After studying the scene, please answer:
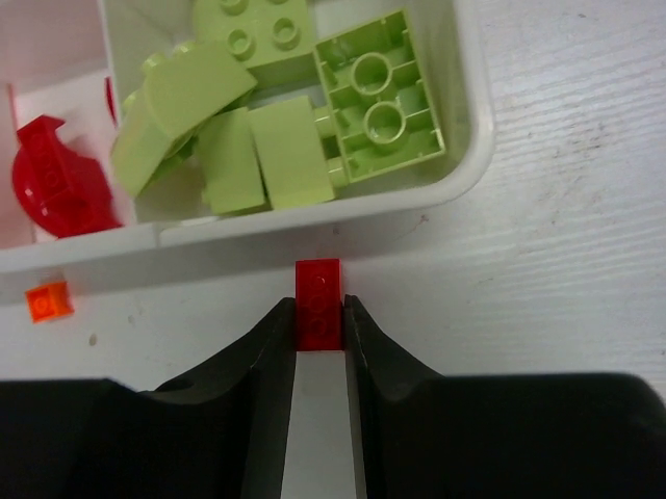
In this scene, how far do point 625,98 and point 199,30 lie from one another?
0.146m

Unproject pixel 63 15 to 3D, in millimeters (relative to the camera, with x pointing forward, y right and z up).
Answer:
(143, -95, 84)

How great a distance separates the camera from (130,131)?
0.115m

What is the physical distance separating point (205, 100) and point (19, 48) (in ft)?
0.332

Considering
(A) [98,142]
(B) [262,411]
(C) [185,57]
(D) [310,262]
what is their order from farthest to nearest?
(A) [98,142]
(D) [310,262]
(C) [185,57]
(B) [262,411]

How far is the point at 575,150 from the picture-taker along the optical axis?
13.7 centimetres

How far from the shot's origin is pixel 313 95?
15.1 centimetres

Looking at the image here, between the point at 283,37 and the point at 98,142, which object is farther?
the point at 98,142

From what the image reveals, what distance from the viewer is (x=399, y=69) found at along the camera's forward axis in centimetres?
12.7

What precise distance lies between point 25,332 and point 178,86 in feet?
0.542

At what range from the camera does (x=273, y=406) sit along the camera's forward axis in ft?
0.331

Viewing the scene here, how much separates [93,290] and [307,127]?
0.137 meters

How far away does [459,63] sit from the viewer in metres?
0.091

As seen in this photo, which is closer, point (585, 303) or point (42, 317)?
point (585, 303)

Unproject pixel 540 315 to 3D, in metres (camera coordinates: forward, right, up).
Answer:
(0.143, 0.072, -0.022)

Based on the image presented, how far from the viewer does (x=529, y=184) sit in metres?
0.141

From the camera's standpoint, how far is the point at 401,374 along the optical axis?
0.078 m

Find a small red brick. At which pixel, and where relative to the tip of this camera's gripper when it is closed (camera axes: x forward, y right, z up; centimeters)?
(319, 301), offset (-1.0, 0.0, 0.3)

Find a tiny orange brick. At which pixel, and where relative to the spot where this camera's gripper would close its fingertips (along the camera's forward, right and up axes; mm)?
[48,301], offset (38, -127, -4)
